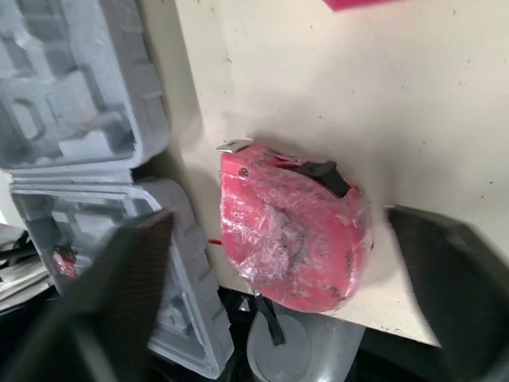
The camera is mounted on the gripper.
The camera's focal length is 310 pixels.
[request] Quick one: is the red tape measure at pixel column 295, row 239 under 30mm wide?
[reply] No.
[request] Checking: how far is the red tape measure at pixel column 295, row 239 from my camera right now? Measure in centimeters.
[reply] The red tape measure at pixel column 295, row 239 sits about 10.2cm away.
